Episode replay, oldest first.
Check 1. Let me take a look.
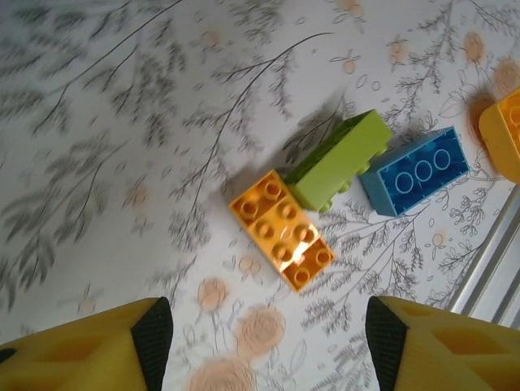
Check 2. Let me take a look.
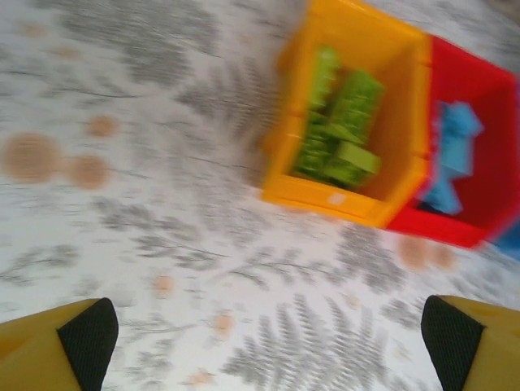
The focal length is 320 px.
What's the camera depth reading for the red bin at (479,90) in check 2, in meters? 0.338
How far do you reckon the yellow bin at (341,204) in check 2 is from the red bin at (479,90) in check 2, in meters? 0.216
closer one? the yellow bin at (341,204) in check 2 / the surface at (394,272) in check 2 yellow bin at (341,204) in check 2
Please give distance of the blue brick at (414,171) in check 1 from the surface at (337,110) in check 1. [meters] 0.060
